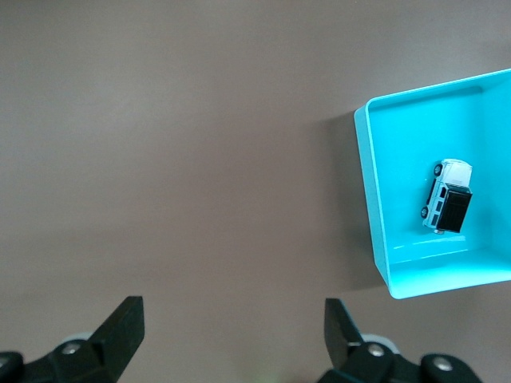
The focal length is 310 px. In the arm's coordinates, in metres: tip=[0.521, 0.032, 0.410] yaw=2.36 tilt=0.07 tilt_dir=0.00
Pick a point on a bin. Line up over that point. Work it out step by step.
Bin: pixel (373, 204)
Going straight down, the gripper lands at: (260, 188)
Error right in the picture ≈ 0.185 m
Error up in the picture ≈ -0.019 m
Picture right, in the arm's axes = (cos(yaw), sin(yaw)) = (cos(2.36), sin(2.36)) = (-0.710, 0.704)
Picture up, in the arm's axes = (-sin(yaw), cos(yaw)) = (-0.704, -0.710)
Move = error right × picture right + error up × picture up = 0.185 × (-0.710, 0.704) + (-0.019) × (-0.704, -0.710) = (-0.118, 0.144) m
Goal = tip + move = (0.521, 0.032) + (-0.118, 0.144) = (0.403, 0.176) m
Length of the move = √((-0.118)² + 0.144²) = 0.186 m
Lined up to begin with (within 0.02 m)? 0.186 ≥ 0.02, so no
